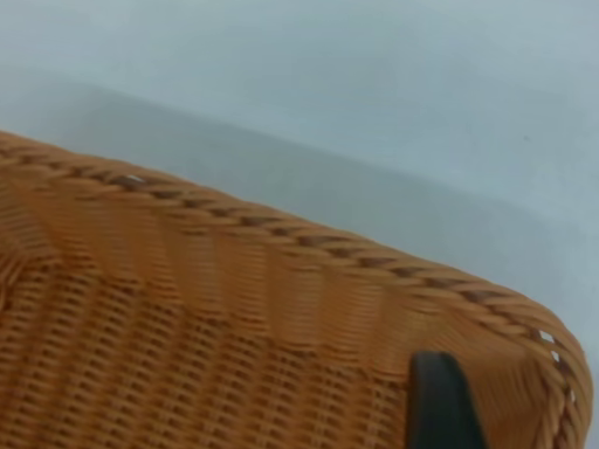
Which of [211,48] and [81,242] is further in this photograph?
[211,48]

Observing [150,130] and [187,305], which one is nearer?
[187,305]

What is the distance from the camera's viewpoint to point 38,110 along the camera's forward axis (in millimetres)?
407

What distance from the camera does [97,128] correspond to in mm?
399

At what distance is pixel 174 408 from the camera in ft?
1.088

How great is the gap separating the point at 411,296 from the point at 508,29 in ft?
0.636

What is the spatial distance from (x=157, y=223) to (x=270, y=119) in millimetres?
119

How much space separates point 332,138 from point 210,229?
0.120 meters

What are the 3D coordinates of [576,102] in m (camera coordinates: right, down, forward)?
(0.142, -0.063, 0.369)

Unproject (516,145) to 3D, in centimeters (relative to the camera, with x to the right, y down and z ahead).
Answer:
(11.1, -4.0, 36.5)

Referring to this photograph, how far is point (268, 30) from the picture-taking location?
405 mm

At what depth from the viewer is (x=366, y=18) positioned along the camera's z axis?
0.400 metres

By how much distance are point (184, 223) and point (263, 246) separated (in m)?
0.034

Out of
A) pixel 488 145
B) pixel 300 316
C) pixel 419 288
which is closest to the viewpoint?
pixel 419 288

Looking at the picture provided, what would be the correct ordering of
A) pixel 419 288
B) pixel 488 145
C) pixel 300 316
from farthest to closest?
pixel 488 145, pixel 300 316, pixel 419 288

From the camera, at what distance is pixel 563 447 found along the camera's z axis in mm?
233

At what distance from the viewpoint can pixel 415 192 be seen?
0.364 m

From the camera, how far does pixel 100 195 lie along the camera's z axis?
28.7cm

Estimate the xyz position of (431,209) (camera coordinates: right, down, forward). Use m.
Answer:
(0.067, -0.007, 0.360)

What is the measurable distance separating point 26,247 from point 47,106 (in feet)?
0.326

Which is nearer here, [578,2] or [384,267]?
[384,267]

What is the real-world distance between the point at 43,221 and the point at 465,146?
210mm

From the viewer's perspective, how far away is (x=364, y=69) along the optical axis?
1.279 feet
